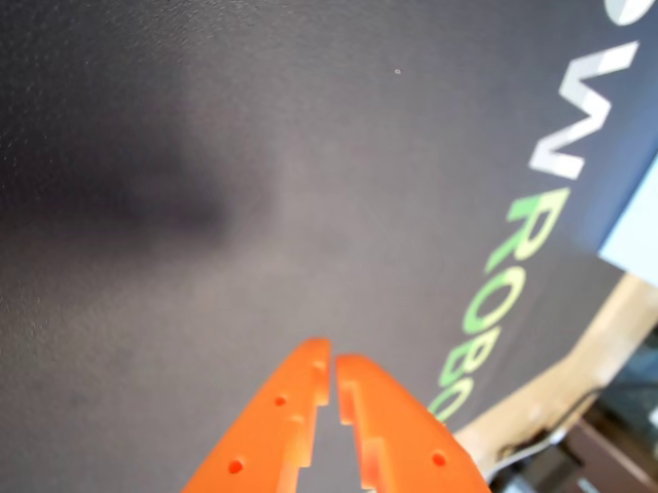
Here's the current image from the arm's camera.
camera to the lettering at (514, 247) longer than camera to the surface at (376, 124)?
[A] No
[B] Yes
B
